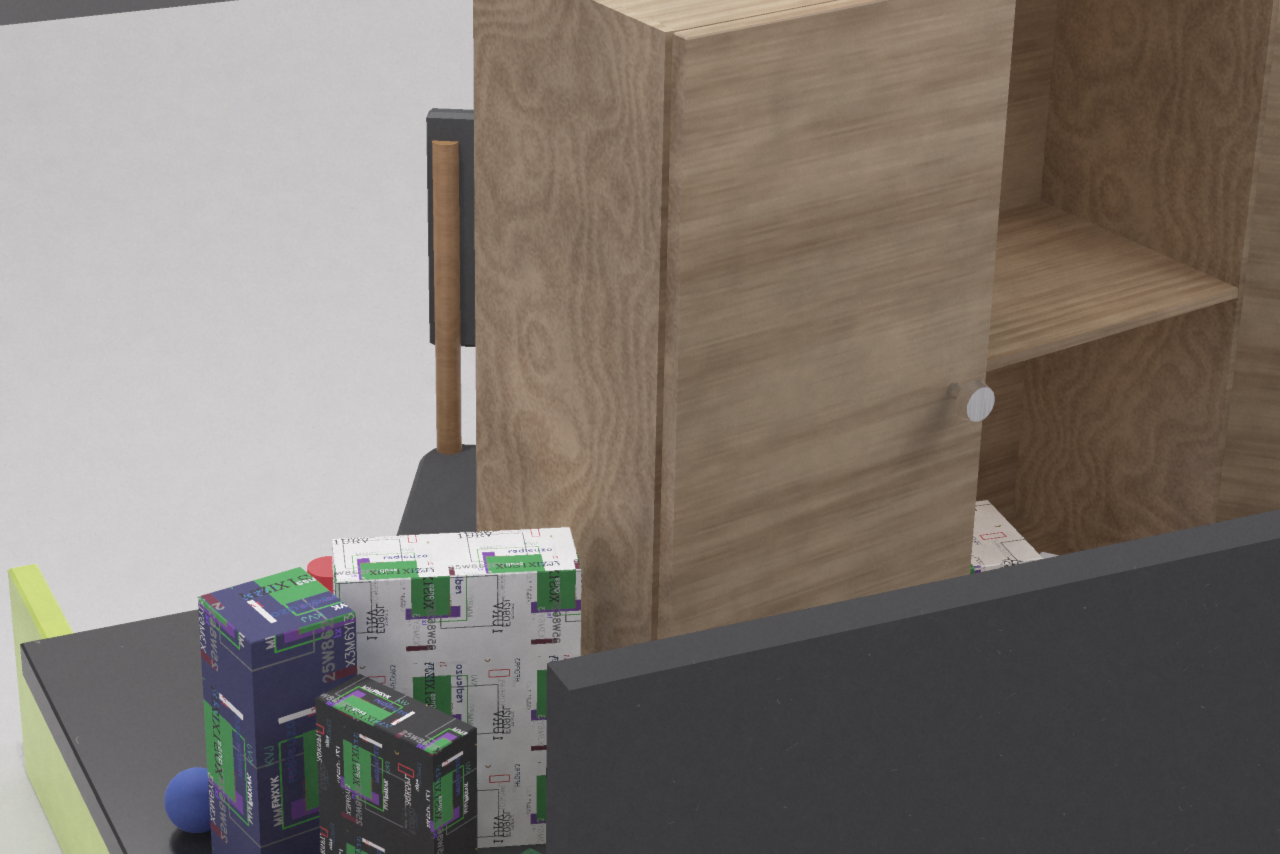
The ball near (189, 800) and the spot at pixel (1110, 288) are 0.73m apart.
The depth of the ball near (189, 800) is 1.80m.
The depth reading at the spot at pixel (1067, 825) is 1.08m.
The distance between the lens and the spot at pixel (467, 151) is 2.91m.
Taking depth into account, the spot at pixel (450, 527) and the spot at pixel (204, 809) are 1.11m apart.
